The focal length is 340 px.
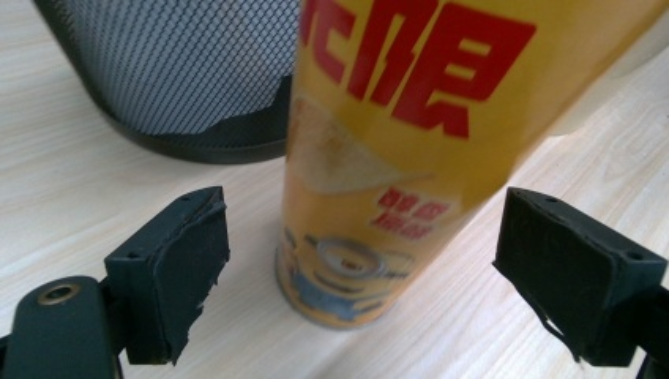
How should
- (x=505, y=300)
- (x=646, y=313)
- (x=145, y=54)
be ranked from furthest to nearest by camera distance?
1. (x=505, y=300)
2. (x=145, y=54)
3. (x=646, y=313)

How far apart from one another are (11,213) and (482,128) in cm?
22.1

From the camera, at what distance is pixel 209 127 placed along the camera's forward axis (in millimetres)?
188

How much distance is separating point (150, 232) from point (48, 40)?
274 millimetres

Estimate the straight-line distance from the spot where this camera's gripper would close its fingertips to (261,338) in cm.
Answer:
8.8

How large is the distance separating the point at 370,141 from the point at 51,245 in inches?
6.92

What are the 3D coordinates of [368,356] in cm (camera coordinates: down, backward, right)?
(7.8, -16.1, 1.6)

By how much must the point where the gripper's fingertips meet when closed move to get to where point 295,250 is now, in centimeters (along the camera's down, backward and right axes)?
(1.6, -1.9, -2.5)

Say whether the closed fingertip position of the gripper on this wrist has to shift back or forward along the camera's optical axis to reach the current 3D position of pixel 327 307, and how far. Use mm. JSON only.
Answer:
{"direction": "forward", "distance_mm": 33}

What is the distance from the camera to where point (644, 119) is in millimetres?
320

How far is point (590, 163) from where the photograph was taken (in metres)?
0.270

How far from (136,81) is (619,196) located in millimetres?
326

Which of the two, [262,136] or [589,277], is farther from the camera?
[262,136]

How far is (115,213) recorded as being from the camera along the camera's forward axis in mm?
181

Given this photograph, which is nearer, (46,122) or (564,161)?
(46,122)

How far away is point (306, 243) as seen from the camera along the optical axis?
123mm

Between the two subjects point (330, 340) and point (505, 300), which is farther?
point (505, 300)

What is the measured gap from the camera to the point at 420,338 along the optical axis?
16.9 cm

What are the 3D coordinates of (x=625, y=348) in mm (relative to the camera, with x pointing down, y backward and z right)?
(31, -67, 57)

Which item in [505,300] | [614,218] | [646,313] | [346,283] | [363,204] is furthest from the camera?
[614,218]

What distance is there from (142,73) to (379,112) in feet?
0.456

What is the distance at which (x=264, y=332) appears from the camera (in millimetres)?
160

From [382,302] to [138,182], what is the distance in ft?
0.496

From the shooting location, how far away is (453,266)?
19.6cm

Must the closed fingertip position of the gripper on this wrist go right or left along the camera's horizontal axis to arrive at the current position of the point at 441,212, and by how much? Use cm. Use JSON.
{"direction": "right", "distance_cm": 1.9}

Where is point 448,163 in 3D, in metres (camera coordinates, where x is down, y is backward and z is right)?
(-0.006, -0.079, 0.026)

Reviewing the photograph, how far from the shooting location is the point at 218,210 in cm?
8.9
